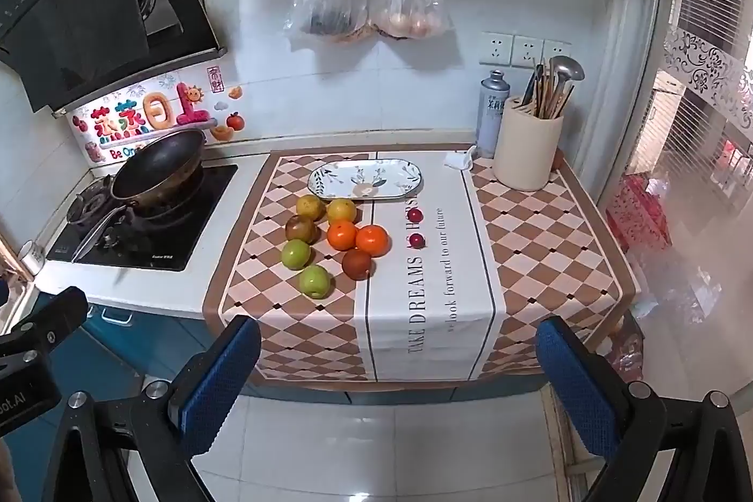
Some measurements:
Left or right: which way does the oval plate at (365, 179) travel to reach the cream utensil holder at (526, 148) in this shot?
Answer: right
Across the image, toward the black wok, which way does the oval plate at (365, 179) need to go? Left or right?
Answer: left
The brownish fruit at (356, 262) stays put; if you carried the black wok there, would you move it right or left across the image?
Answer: right
